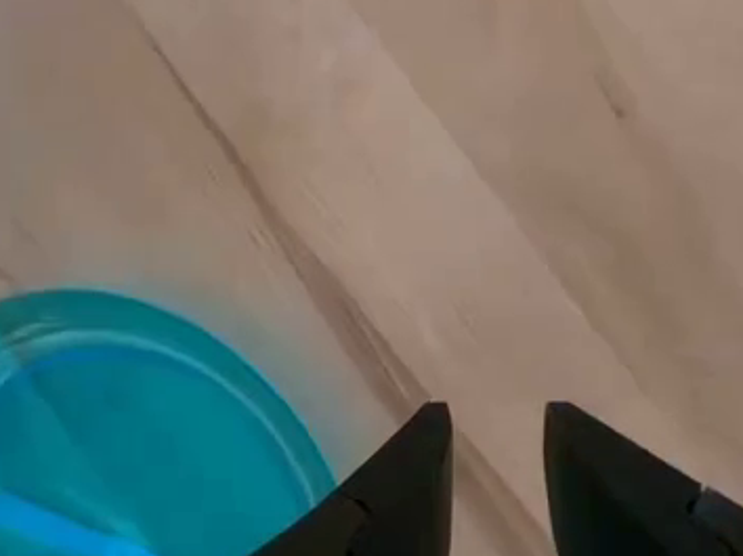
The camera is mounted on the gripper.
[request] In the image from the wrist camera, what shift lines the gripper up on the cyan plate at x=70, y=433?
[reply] left 0.116 m and down 0.045 m
